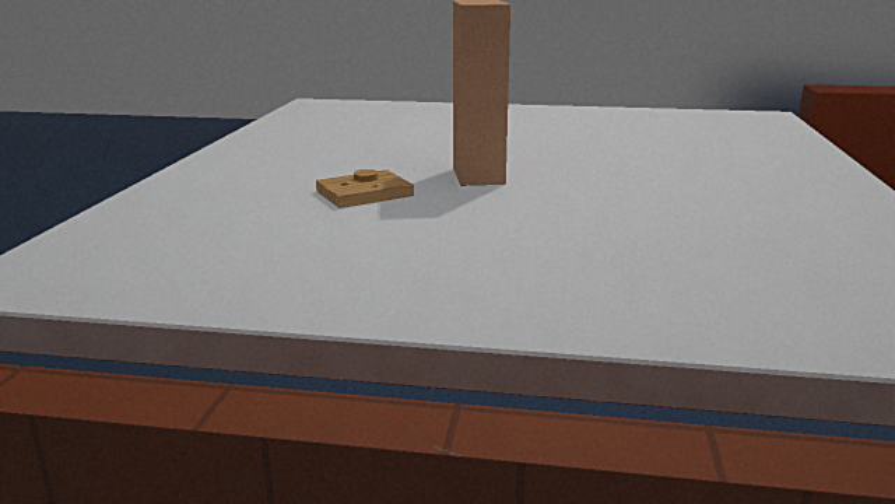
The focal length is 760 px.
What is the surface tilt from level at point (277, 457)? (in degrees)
roughly 90°
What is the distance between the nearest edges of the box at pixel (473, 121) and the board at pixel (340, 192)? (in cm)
roughly 5.3 centimetres
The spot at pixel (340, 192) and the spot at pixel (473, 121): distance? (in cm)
roughly 14.4 centimetres
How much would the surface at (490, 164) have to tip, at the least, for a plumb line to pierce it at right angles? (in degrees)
roughly 90°
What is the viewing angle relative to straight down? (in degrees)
roughly 68°
